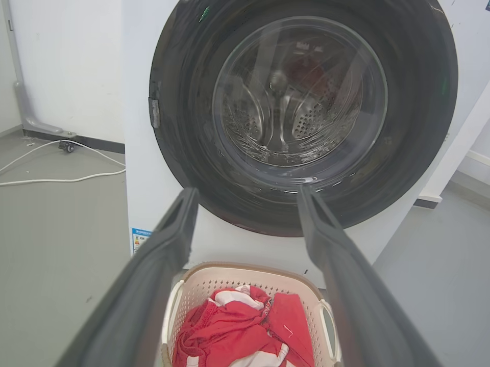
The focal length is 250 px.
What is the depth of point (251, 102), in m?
0.475
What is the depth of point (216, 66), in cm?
40.8
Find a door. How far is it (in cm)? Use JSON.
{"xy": [419, 92], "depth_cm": 38.7}
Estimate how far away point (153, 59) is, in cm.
37.4
